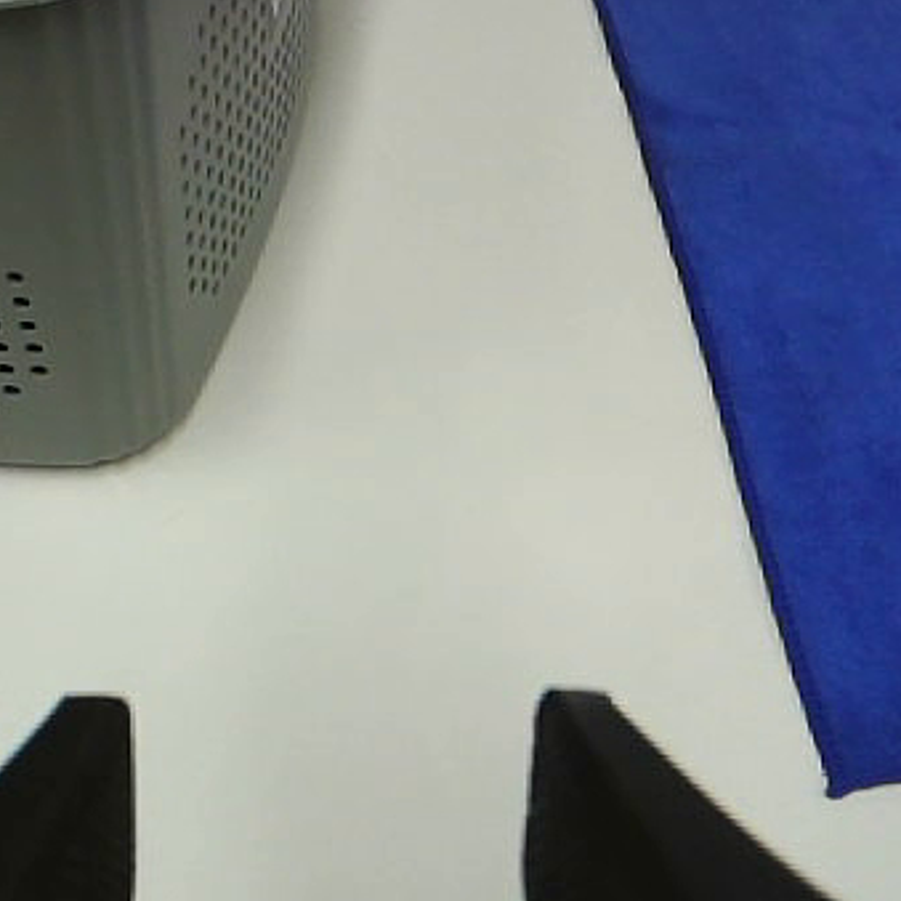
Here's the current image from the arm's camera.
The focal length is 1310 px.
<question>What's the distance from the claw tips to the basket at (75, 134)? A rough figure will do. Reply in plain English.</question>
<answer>About 10 inches from the basket.</answer>
